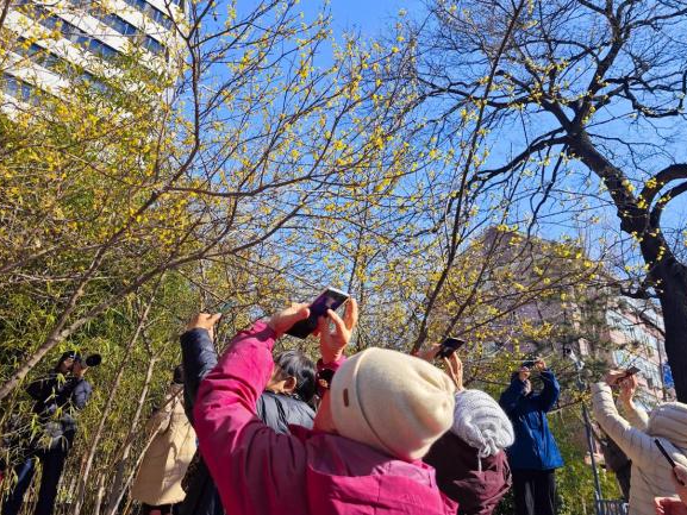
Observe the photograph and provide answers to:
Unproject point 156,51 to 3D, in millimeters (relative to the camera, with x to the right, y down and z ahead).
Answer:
(-1319, -1453, 4074)

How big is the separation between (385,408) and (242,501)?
29cm

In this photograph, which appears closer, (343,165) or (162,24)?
(343,165)

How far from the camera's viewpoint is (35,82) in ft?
11.6

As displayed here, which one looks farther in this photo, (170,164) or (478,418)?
(170,164)

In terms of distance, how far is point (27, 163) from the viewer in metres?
3.19

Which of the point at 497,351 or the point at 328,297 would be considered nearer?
the point at 328,297

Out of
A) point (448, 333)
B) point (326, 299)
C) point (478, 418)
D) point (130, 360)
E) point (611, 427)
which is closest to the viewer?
point (326, 299)

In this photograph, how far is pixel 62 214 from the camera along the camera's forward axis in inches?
125

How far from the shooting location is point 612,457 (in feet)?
16.1

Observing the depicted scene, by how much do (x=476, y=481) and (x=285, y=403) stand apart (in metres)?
0.70

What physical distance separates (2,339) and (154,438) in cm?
150

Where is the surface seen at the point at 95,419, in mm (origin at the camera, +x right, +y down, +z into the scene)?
(-1994, 1304, 4646)

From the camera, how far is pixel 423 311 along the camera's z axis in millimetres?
4467

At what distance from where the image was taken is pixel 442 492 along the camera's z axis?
1875 mm

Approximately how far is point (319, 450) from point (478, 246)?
371 cm

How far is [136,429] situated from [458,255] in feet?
9.29

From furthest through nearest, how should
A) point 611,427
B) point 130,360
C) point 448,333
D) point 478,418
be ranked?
point 130,360 → point 448,333 → point 611,427 → point 478,418

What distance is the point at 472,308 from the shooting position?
4.49 m

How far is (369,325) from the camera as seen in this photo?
5471mm

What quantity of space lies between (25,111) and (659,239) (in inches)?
262

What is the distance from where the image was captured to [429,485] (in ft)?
3.46

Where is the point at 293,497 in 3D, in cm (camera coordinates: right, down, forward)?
(-8, 40, 97)
